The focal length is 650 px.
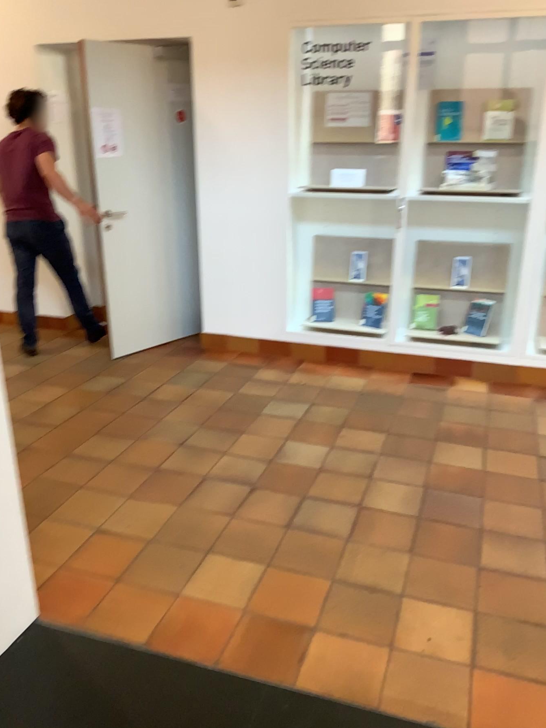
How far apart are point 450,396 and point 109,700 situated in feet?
8.84

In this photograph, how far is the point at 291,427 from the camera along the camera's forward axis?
3533 millimetres

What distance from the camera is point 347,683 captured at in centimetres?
194

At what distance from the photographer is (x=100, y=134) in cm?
414

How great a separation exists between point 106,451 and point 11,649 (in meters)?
1.30

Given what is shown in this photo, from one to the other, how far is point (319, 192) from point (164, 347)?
1.57 m

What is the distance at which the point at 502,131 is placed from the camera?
13.3 feet

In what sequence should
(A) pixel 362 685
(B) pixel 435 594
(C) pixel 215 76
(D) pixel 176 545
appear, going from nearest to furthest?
1. (A) pixel 362 685
2. (B) pixel 435 594
3. (D) pixel 176 545
4. (C) pixel 215 76

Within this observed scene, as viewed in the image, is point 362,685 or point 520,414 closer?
point 362,685

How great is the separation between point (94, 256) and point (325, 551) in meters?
3.11

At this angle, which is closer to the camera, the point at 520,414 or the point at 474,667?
the point at 474,667

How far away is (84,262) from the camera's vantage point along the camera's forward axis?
15.6 feet

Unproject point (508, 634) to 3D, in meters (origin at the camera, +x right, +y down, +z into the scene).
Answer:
(0.76, 0.87, 2.11)

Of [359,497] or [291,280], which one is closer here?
[359,497]

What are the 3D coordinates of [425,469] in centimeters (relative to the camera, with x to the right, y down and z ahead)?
(74, 51, 312)

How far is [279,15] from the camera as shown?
4.02 metres

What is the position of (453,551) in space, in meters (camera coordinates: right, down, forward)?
(0.70, 0.73, 2.52)

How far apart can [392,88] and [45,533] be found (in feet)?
11.2

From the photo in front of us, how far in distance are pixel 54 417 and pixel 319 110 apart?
269 cm

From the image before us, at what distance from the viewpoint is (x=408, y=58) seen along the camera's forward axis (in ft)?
12.5

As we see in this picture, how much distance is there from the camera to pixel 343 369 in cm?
430

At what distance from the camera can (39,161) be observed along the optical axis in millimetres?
4339

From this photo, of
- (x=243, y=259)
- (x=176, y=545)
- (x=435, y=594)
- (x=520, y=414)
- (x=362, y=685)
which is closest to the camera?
(x=362, y=685)
